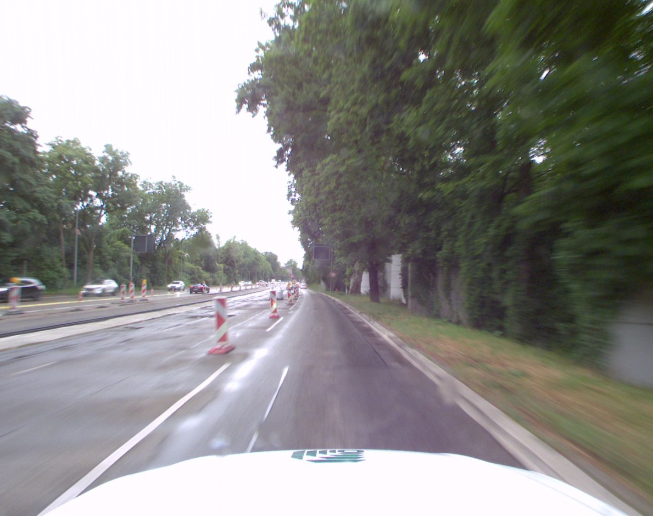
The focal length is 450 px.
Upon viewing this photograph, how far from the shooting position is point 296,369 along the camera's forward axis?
7.63 m

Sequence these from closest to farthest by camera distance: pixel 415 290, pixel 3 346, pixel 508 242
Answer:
pixel 3 346 < pixel 508 242 < pixel 415 290

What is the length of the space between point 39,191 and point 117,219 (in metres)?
30.4

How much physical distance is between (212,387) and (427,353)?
13.9 ft

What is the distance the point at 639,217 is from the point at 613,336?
80.9 inches

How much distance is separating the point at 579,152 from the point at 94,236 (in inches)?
2015

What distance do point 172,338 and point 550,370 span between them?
9491 mm

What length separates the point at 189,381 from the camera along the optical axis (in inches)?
265

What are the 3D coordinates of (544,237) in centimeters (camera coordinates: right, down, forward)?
(717, -63, 1480)

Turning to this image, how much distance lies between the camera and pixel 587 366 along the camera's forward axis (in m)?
7.36

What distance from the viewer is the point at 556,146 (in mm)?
5566

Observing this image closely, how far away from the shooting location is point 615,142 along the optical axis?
17.5 feet

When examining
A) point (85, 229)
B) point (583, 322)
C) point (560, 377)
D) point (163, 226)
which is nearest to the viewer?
point (560, 377)

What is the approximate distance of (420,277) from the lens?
25.1 meters

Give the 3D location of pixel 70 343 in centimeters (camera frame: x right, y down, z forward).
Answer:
(-679, 225, 1162)

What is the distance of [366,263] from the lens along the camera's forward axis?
30.1 metres

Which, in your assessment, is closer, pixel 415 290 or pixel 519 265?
pixel 519 265

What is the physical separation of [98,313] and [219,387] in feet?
53.8

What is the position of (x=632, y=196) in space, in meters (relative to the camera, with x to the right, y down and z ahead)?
(4.78, -0.94, 7.09)

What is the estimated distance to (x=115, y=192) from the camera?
4897cm

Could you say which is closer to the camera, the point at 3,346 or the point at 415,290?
the point at 3,346

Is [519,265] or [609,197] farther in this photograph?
[519,265]

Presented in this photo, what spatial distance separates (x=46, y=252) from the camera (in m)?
41.7
